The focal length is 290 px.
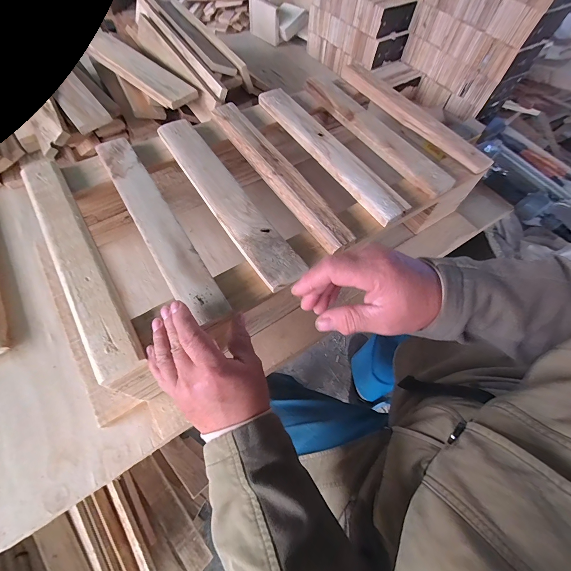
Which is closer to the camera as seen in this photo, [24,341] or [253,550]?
[253,550]

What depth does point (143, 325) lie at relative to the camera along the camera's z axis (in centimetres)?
33.6

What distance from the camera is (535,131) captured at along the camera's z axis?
3.915 ft

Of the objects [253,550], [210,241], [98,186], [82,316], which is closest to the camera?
[253,550]

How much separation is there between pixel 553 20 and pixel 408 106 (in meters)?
0.379

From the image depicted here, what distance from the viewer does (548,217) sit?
0.597m

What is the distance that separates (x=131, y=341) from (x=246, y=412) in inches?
5.74

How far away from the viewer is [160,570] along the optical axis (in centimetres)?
74.0

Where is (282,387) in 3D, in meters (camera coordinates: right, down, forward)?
(-0.006, 0.190, 0.536)

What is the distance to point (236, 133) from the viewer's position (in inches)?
18.98

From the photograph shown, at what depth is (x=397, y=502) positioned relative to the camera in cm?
33.3

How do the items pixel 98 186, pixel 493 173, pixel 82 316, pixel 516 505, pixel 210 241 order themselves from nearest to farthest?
pixel 516 505 < pixel 82 316 < pixel 98 186 < pixel 210 241 < pixel 493 173

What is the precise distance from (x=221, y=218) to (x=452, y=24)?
2.361 ft

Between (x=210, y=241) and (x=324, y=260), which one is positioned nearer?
(x=324, y=260)

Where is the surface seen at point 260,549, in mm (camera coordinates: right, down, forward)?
(-21, 223, 242)

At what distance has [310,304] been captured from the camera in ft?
0.982

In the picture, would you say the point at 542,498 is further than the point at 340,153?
No

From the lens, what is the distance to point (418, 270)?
248 millimetres

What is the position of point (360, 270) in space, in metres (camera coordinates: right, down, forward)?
(0.063, -0.013, 0.241)

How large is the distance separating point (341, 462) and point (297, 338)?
186mm

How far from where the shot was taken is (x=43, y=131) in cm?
52.5

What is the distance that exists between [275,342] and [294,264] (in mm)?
142

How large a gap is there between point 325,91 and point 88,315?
550 mm
